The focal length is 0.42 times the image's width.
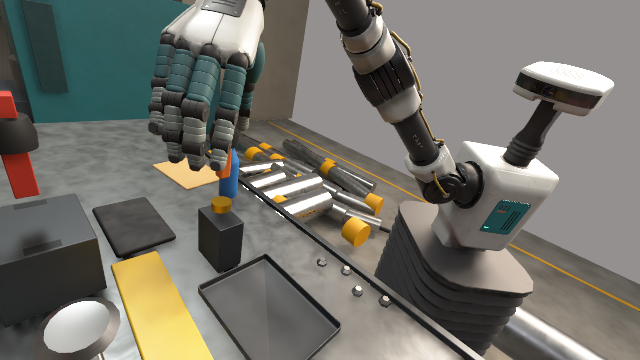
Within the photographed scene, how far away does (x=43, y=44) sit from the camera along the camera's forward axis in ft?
6.51

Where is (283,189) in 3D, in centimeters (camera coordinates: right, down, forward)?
(-29.4, 7.7, 225.0)

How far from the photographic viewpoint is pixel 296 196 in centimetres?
218.5

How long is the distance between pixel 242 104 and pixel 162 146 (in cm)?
105.7

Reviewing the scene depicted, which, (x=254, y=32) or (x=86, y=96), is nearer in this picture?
(x=254, y=32)

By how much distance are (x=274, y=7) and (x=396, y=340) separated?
4.62m

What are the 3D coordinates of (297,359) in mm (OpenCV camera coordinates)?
(-41, 327, 508)

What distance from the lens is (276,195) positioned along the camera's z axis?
85.78 inches

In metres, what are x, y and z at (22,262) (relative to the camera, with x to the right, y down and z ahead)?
(-0.471, 0.131, 0.442)

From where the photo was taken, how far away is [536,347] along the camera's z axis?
1.33 meters

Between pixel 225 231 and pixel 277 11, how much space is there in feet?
14.57

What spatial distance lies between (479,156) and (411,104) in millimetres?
288

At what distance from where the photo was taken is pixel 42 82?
2062 mm

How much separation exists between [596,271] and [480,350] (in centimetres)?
268.7

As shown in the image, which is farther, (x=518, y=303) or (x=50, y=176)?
(x=50, y=176)

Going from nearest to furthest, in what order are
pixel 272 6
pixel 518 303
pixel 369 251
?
pixel 518 303 → pixel 369 251 → pixel 272 6

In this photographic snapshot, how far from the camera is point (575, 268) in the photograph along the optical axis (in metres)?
2.54

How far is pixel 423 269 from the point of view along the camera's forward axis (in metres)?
0.79

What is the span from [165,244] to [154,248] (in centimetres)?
2.5

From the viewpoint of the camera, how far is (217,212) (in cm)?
61.5

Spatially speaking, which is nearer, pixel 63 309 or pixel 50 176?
pixel 63 309

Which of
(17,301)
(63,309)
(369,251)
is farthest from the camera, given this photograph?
(369,251)

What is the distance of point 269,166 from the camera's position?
2.71m
